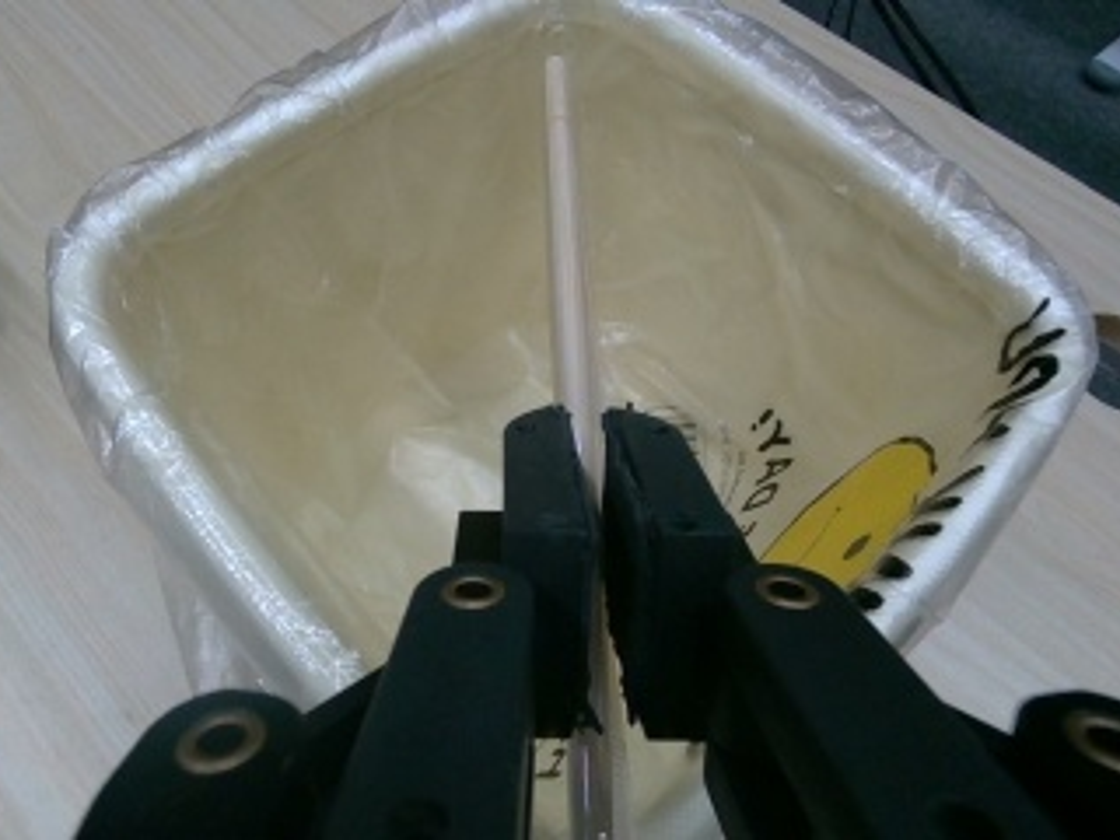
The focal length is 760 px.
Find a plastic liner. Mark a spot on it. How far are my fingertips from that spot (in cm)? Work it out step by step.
Where the fingertips would meet: at (580, 463), depth ≈ 11.2 cm
Plastic liner: at (110, 404), depth ≈ 12.9 cm
Ahead = object depth - fingertip depth = 12.9 - 11.2 = 1.7 cm
Right of the fingertips ≈ -7.9 cm
Down from the fingertips ≈ -0.9 cm
Total distance = √(ahead² + right² + down²) = √(1.7² + (-7.9)² + (-0.9)²) = 8.1 cm
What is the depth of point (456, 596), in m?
0.07
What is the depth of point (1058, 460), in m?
0.30
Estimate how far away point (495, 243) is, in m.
0.25
